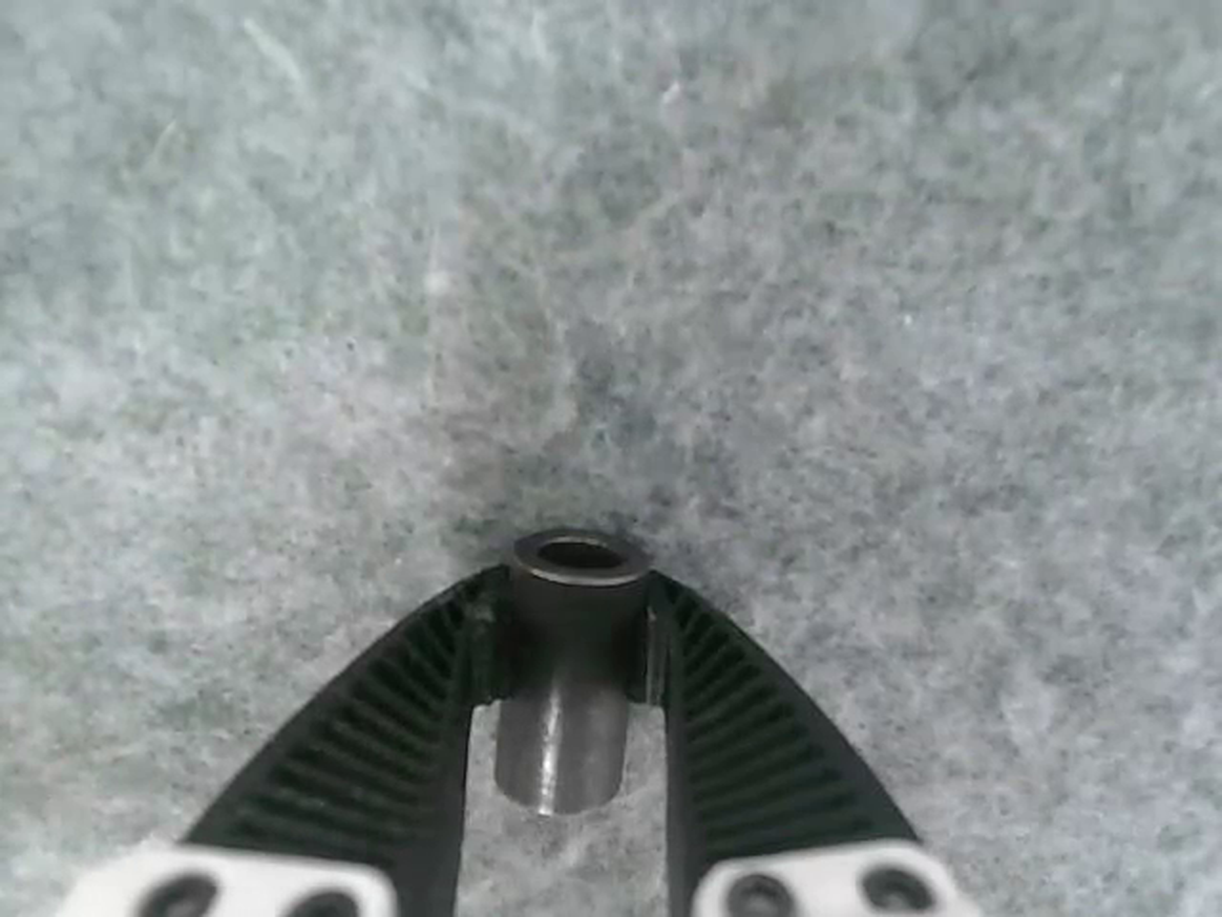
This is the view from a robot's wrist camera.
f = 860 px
| est. length of the grey cylinder | 37 millimetres |
| the grey cylinder grip opening | 15 millimetres |
